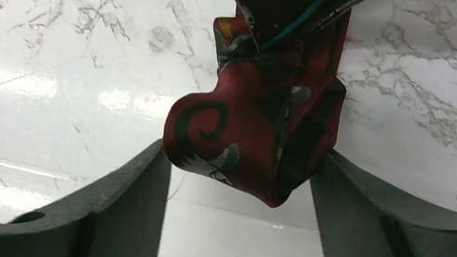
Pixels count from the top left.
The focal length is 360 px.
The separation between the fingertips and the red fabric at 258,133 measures 0.026 m.
